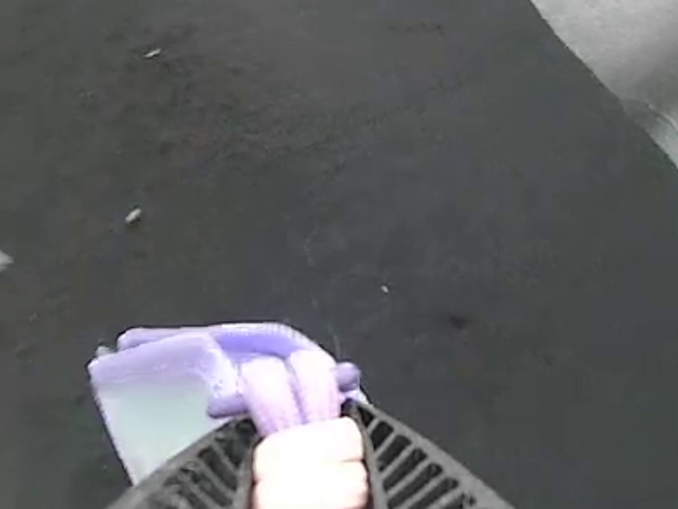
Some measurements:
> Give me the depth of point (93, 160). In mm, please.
approx. 367 millimeters
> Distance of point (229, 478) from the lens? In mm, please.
approx. 113 millimeters
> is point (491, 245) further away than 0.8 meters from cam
no
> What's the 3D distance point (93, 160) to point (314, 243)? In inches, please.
approx. 4.3 inches
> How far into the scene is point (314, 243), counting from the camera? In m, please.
approx. 0.364 meters
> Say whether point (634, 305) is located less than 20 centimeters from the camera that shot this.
no
